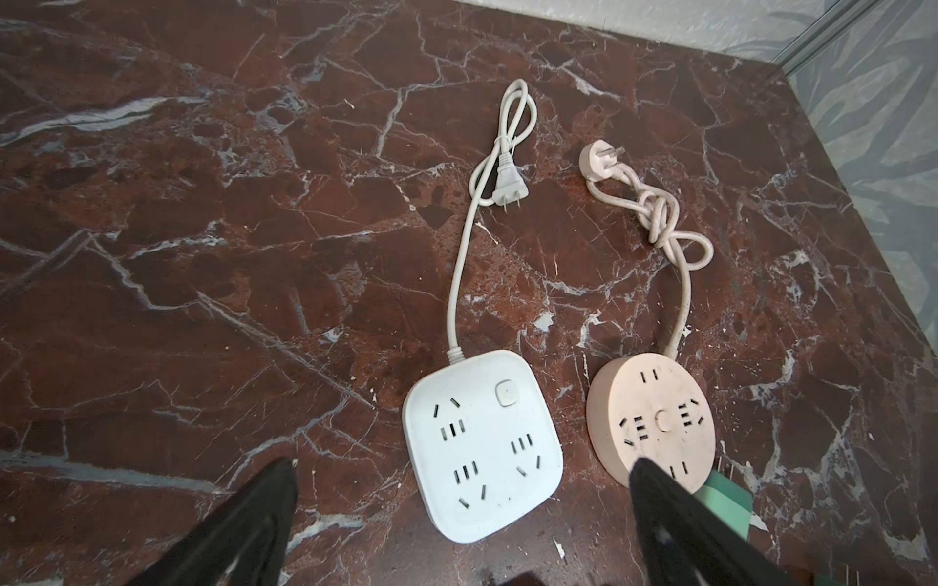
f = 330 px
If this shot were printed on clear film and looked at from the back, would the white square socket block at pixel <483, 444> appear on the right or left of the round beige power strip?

Right

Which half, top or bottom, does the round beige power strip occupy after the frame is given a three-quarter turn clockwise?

Top

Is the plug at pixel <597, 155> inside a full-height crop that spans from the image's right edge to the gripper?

Yes

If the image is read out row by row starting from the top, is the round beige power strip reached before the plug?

No

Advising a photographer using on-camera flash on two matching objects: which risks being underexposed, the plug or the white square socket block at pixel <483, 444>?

The plug

